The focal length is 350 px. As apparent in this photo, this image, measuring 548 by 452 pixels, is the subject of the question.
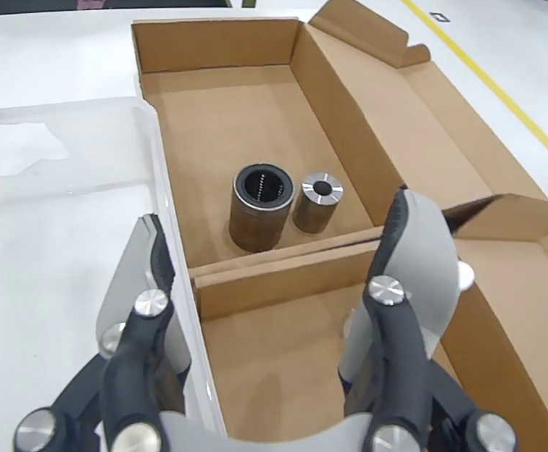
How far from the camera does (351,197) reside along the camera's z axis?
38.6cm

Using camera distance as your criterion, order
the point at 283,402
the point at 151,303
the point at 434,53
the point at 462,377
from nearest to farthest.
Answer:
the point at 151,303
the point at 283,402
the point at 462,377
the point at 434,53

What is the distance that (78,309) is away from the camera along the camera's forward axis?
0.288m

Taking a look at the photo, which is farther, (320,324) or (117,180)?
(117,180)

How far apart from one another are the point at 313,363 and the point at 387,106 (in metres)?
0.309

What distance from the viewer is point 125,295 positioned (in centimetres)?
9.6

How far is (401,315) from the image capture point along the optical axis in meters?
0.083

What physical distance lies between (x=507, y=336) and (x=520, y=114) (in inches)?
75.67

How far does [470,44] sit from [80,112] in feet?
8.015

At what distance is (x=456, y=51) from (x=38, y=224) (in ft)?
7.533

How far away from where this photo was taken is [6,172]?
296 millimetres

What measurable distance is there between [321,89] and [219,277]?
292 mm

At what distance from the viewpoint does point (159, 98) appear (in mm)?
420

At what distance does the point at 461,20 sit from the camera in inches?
86.50

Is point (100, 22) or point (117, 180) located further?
point (100, 22)

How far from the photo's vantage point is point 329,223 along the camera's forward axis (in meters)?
0.365

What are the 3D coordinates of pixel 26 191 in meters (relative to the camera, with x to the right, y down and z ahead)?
(-0.232, -0.032, 0.321)

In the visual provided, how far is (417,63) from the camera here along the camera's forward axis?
56.0 cm

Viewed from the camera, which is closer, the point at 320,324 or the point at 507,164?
the point at 320,324

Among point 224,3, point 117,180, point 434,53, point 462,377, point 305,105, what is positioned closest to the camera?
point 462,377

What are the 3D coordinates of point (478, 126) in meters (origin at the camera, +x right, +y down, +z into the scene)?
(0.307, -0.150, 0.499)

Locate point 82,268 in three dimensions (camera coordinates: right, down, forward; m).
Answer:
(-0.169, 0.037, 0.306)

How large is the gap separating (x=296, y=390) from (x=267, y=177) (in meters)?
0.176
